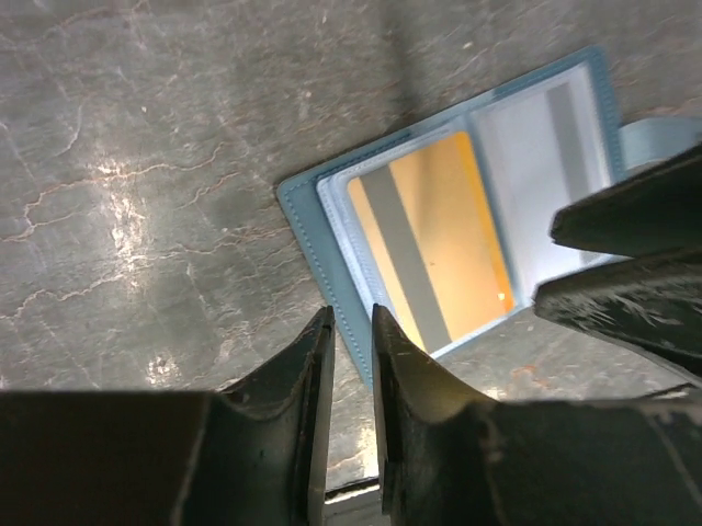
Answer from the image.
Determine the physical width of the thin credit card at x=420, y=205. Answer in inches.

Somewhere near 2.2 inches.

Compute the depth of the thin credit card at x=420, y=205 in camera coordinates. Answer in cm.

The depth is 17.7 centimeters.

